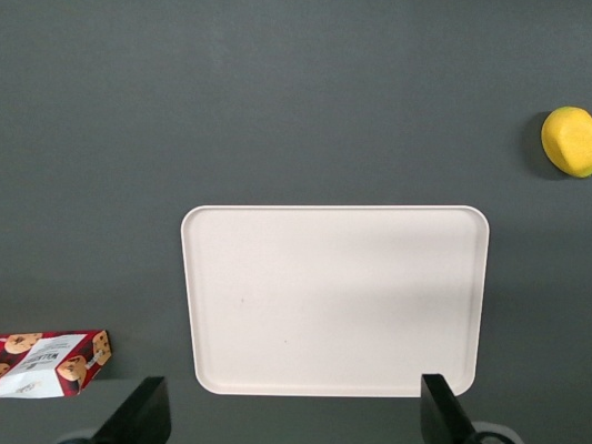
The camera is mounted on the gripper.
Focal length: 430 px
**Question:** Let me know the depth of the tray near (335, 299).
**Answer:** 55.4 cm

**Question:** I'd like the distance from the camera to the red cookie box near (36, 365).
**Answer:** 54.2 cm

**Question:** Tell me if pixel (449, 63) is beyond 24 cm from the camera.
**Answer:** Yes

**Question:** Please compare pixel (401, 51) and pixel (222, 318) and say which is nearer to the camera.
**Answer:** Pixel (401, 51)

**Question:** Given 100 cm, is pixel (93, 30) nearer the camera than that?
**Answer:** Yes

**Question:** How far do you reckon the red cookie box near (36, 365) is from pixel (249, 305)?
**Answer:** 26.8 cm

